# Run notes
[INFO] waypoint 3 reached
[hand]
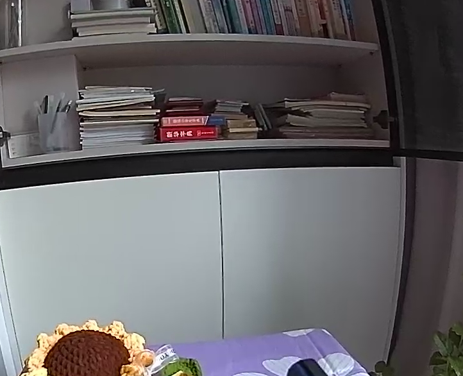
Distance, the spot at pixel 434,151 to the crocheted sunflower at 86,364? My estimate is 882 mm.
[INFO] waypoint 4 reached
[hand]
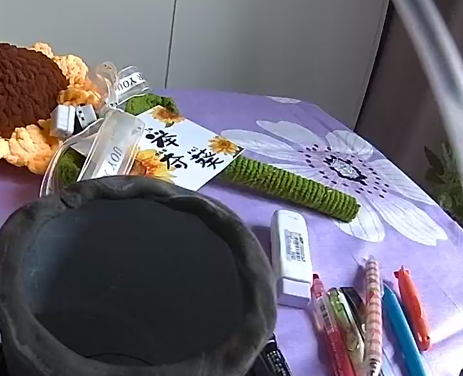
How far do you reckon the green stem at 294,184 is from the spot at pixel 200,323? Looks like 224 mm.
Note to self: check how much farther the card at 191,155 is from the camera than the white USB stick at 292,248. Looks like 49 mm.
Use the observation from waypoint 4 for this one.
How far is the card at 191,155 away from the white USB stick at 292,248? Approximately 105 mm.
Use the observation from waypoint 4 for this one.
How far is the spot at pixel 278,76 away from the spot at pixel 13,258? My estimate is 809 mm.
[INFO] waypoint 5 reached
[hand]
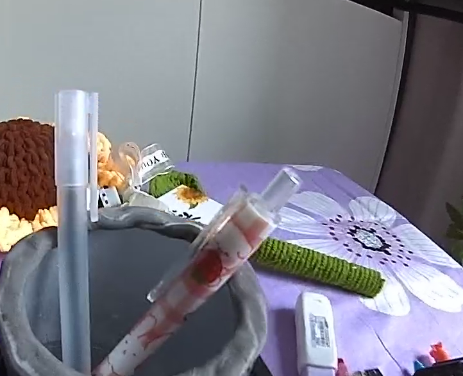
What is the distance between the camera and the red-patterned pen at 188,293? About 92 mm from the camera.
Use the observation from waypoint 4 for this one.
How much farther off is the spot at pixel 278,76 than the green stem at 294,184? The spot at pixel 278,76 is farther by 509 mm.
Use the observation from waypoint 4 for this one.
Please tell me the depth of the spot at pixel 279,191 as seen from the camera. Maybe 318 mm.
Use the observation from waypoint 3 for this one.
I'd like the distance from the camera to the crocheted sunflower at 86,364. It's about 484 mm away.
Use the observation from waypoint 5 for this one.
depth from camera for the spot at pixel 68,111 Maybe 99 mm.
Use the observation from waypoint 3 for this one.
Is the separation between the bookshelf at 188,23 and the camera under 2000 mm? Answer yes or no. Yes
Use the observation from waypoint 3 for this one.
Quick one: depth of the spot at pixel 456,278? Around 879 mm.
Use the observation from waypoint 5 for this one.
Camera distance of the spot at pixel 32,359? 65 mm, roughly.
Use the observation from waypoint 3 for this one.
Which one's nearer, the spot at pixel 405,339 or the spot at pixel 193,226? The closer one is the spot at pixel 193,226.
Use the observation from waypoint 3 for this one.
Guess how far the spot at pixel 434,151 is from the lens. Maybe 879 mm.
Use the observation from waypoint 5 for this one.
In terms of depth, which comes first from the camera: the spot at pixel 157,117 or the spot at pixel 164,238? I'd say the spot at pixel 164,238.
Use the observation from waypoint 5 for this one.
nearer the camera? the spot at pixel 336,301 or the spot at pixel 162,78 The spot at pixel 336,301, by the look of it.
